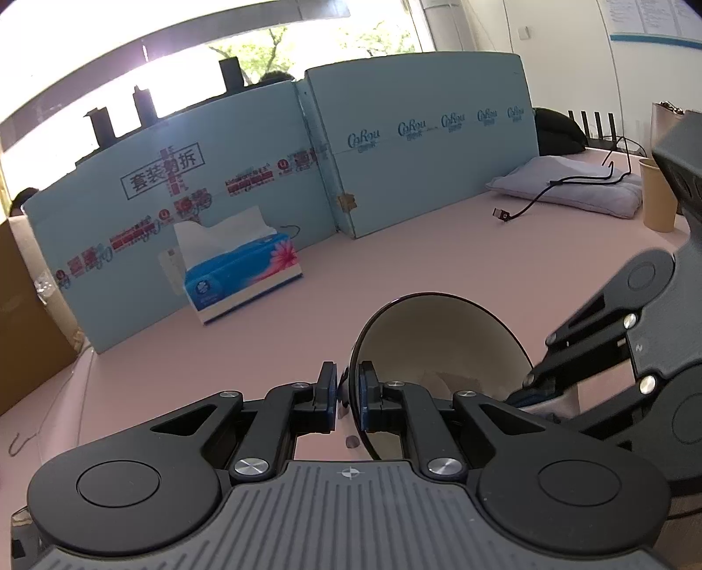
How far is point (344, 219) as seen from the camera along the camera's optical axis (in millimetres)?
532

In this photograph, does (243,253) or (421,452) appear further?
(243,253)

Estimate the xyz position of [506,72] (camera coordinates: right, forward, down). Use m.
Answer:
(0.323, 0.504, -0.460)

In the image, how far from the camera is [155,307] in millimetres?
466

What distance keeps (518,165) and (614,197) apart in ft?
0.86

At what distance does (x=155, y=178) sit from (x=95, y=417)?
348mm

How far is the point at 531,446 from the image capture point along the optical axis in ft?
0.20

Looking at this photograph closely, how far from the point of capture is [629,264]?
0.13 meters

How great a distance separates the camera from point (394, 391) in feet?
0.37

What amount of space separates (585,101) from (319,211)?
1944 millimetres

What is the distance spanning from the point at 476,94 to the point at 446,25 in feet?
5.48

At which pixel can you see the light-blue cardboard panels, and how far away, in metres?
(417, 154), 0.511 metres

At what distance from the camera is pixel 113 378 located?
36.1 centimetres

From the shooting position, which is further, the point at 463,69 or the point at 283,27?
the point at 283,27

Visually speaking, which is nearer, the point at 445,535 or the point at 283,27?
the point at 445,535

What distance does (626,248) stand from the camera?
0.998 ft

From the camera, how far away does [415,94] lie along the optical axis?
0.47 metres

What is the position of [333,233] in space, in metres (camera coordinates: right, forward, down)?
(-0.031, 0.581, -0.109)
